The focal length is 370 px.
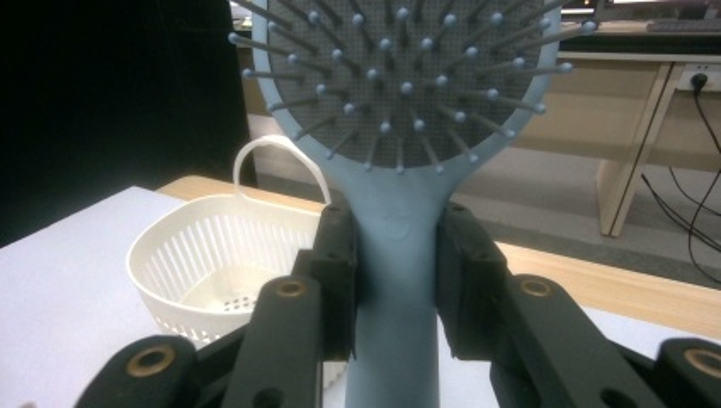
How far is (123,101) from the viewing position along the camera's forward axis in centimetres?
119.1

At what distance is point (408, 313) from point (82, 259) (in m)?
0.461

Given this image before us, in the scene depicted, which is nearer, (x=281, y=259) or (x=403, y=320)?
(x=403, y=320)

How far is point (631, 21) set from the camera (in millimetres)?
1529

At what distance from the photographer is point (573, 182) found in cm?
203.0

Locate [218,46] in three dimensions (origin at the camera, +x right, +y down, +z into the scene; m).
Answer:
(-0.550, -0.613, 1.434)

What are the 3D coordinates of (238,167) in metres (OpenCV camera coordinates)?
(-0.095, -0.029, 0.291)

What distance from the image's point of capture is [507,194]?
6.401 feet

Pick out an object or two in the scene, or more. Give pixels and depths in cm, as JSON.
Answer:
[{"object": "hairbrush", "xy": [397, 247], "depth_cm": 8.8}]

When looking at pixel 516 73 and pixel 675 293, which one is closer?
pixel 516 73

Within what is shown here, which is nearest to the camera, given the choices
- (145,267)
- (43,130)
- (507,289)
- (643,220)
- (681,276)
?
(507,289)

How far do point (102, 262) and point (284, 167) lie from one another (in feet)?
6.523

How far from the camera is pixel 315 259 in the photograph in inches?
2.97

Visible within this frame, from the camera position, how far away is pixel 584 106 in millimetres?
1416

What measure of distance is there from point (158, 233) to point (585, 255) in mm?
1615

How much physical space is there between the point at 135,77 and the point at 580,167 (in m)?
2.292

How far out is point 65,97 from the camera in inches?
41.14

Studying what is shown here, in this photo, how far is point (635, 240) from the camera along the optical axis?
1.552 m
